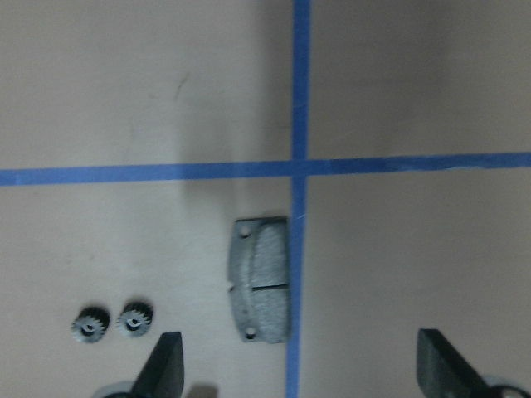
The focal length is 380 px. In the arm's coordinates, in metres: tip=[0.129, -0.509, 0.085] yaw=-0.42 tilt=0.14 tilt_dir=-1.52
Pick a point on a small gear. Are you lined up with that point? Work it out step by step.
Small gear: at (89, 327)
Spot straight below the gripper: (278, 256)
Offset right in the picture: about -0.128 m
Offset up in the picture: about -0.047 m
Picture right, in the arm's axes = (cos(yaw), sin(yaw)) = (cos(-0.42), sin(-0.42)) = (0.913, -0.408)
Picture up, in the arm's axes = (-sin(yaw), cos(yaw)) = (0.408, 0.913)
Move = offset right * picture right + offset up * picture up = -0.128 * (0.913, -0.408) + (-0.047) * (0.408, 0.913) = (-0.136, 0.009) m
Target = tip + move = (0.129, -0.509) + (-0.136, 0.009) = (-0.007, -0.500) m
Length of the move = sqrt((-0.136)^2 + 0.009^2) = 0.136 m
Lined up (within 0.02 m)? 0.136 >= 0.02, so no
